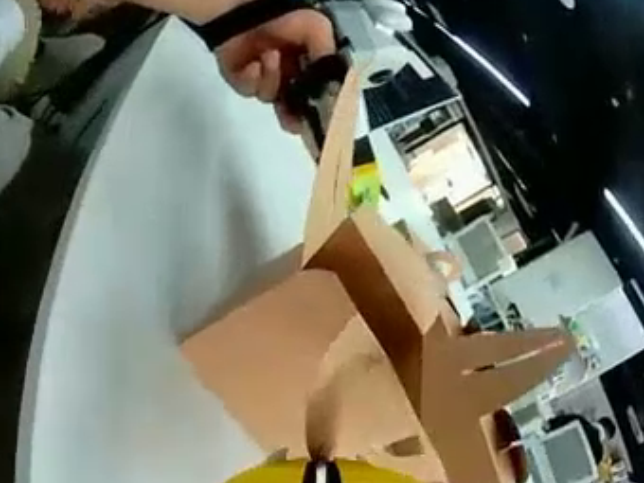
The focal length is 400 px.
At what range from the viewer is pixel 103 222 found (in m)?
0.184

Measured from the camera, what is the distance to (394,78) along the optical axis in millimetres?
857

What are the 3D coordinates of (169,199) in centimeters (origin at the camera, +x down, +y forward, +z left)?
(-2.8, 24.1, 9.7)

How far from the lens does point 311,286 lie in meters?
0.172

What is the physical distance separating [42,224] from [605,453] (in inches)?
115.66

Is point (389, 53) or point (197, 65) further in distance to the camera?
point (197, 65)

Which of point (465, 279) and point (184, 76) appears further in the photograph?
point (465, 279)

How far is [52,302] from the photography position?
138mm

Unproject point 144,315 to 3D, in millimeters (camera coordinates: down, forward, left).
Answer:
(35, 178, 86)

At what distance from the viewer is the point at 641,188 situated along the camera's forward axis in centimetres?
295.5

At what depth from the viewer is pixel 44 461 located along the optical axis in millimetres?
98

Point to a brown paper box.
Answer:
(332, 357)

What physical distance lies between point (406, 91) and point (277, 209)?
0.590 metres

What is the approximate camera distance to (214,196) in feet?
0.949

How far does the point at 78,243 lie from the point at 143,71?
19.2 centimetres

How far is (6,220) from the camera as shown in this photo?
0.766 ft

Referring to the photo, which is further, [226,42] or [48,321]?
[226,42]

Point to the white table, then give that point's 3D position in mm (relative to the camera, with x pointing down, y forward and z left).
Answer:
(135, 290), at (23, 181, 92)

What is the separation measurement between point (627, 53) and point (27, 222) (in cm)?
351.6
